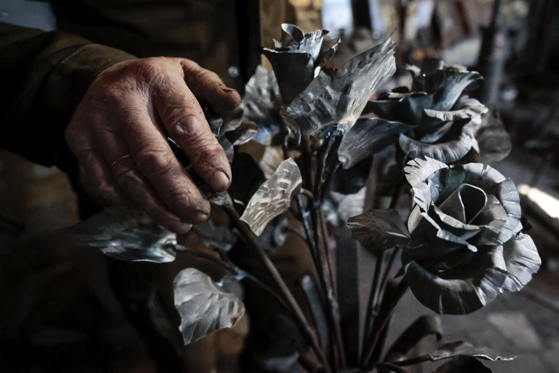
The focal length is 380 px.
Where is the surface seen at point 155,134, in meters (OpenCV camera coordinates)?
(-0.10, -0.04, 0.32)

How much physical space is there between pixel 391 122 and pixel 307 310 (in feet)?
0.93

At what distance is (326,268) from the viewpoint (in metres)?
0.39

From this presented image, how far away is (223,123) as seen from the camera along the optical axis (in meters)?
0.33

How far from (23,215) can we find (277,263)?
1.64 feet

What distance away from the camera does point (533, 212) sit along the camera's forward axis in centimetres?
80

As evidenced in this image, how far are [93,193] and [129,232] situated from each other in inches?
6.1

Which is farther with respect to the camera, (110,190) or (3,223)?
(3,223)

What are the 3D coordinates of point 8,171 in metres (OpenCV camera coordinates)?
(-0.51, -0.03, 0.72)

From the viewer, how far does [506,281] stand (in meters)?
0.23

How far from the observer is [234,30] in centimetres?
65

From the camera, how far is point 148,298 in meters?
0.59

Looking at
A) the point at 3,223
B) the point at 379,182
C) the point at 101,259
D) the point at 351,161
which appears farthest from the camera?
the point at 101,259

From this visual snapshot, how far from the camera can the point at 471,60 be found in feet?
6.77

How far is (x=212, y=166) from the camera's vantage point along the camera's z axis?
11.8 inches

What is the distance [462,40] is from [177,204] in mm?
2227

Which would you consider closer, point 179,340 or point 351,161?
point 351,161

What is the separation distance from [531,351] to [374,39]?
117 cm

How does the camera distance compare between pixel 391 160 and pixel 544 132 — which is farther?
pixel 544 132

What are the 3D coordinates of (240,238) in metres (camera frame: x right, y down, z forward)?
(-0.04, 0.05, 0.40)

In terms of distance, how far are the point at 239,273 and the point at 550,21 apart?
255 centimetres

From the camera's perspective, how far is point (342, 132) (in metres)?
0.29

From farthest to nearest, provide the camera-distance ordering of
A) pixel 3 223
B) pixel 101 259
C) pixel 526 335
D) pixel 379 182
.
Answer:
pixel 101 259, pixel 3 223, pixel 526 335, pixel 379 182
